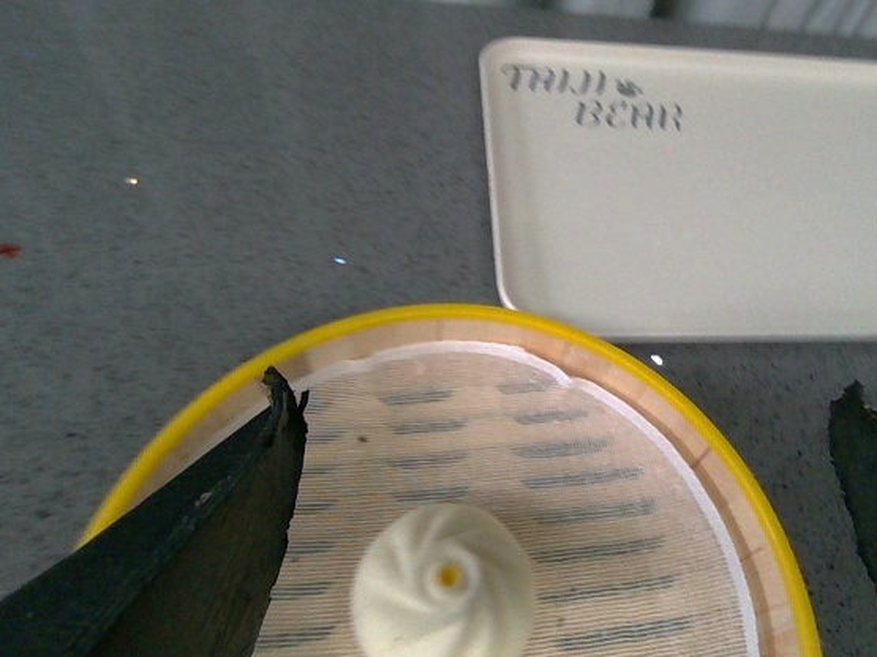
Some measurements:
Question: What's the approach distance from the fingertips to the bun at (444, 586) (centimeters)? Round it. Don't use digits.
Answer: four centimetres

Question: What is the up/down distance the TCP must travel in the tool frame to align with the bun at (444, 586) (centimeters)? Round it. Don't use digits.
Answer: ten centimetres down

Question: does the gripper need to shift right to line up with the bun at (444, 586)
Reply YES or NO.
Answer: NO

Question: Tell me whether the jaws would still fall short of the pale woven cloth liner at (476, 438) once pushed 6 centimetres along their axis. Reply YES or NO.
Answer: YES

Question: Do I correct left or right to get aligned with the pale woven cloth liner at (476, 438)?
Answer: left

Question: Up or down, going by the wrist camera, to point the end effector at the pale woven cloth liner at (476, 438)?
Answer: down

